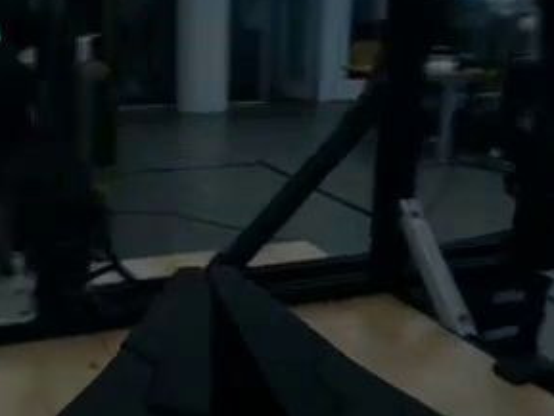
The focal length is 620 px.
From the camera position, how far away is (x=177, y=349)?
7.3 centimetres

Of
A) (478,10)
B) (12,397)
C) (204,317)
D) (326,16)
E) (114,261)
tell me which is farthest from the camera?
(326,16)

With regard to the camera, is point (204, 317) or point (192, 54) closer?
point (204, 317)

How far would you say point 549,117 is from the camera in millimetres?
797

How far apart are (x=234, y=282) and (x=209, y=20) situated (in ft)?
16.613

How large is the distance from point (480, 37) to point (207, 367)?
485.0 cm

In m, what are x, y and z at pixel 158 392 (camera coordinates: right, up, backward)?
(-0.012, -0.019, -0.063)

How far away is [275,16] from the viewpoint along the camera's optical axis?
502.7cm

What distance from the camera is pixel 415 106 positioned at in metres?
0.680

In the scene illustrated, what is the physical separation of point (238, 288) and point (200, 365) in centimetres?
2.7

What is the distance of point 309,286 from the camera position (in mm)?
698

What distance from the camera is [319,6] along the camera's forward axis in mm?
5077

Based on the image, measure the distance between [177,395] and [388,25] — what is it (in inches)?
25.26

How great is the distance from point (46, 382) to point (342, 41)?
496.8 centimetres

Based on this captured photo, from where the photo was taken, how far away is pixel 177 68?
4.980m

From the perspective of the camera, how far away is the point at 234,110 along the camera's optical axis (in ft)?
17.439

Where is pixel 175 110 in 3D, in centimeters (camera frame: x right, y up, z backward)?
(-86.9, 82.9, -519.5)

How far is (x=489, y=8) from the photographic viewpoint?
4.521 m

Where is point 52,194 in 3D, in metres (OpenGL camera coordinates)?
(-0.200, 0.011, -0.528)

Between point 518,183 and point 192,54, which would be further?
point 192,54

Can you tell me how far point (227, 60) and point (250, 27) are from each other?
1.033 ft

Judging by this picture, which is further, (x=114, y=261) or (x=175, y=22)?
(x=175, y=22)

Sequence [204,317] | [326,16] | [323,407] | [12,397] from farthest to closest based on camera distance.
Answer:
[326,16] → [12,397] → [204,317] → [323,407]
